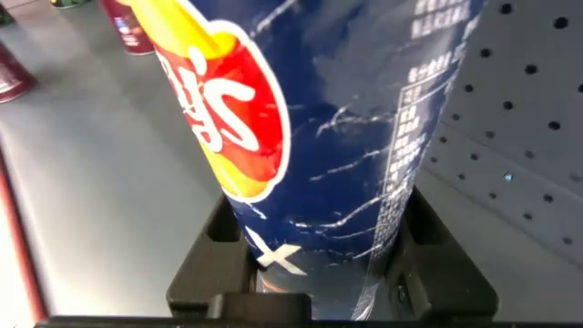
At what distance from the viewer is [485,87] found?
7.48 inches

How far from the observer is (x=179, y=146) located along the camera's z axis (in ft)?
0.991

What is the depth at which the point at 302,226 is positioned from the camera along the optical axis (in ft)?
0.227

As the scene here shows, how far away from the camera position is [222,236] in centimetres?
9.4

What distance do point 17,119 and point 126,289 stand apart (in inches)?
10.89

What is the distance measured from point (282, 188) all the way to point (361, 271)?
44mm

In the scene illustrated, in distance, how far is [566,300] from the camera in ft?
0.639

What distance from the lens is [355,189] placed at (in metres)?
0.061

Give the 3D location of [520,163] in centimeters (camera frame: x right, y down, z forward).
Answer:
(14.9, -0.1, 20.0)

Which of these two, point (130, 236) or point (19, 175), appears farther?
point (19, 175)

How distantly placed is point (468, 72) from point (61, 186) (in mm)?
346

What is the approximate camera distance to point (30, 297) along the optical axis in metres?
0.218

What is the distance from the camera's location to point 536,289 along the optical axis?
199mm

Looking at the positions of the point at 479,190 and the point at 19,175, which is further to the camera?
the point at 19,175

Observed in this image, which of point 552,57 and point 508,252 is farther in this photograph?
point 508,252

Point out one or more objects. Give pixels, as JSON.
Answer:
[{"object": "blue can", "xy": [346, 118]}]

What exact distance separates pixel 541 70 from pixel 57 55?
0.563 m

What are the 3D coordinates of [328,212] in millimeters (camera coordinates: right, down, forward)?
(8, 10, 66)
